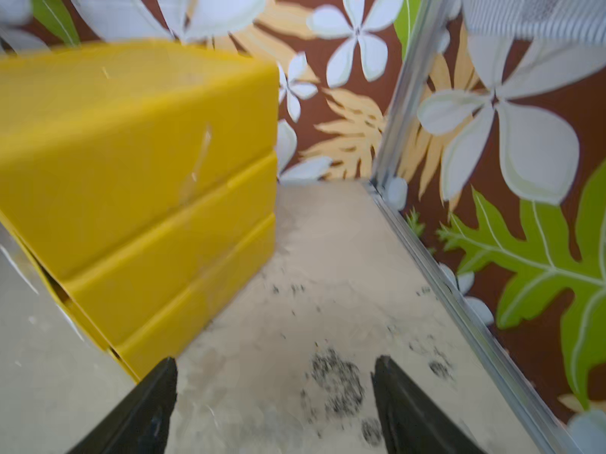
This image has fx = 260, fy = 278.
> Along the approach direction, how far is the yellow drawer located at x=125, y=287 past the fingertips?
0.068 metres
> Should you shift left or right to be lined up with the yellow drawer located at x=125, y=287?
Left
